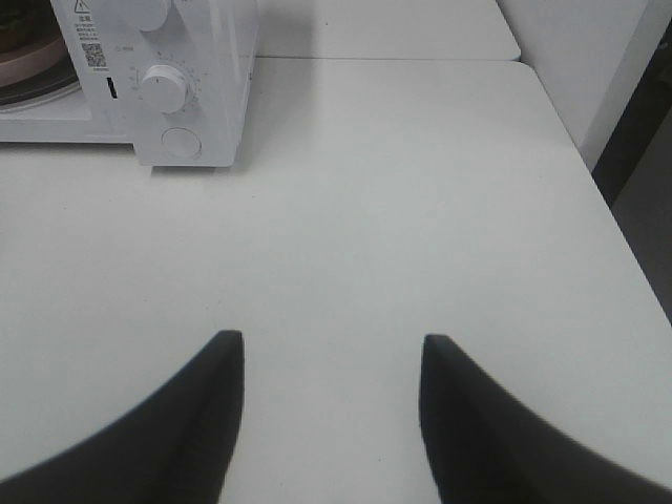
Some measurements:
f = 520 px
30 centimeters — is the bare table at x=421, y=188 closer than that to the camera?
Nope
Okay, how far behind pixel x=3, y=422 does pixel x=345, y=277 sit? I need it in centimeters.
8.3 centimeters
Does pixel x=108, y=224 appear deeper in the image than pixel x=381, y=338?
Yep
Pixel x=490, y=255 is how far from the camera? I need it in centimeters.
45.6 centimeters
Give me the range from the camera to pixel x=373, y=37. I need it in centimeters.
70.1 centimeters
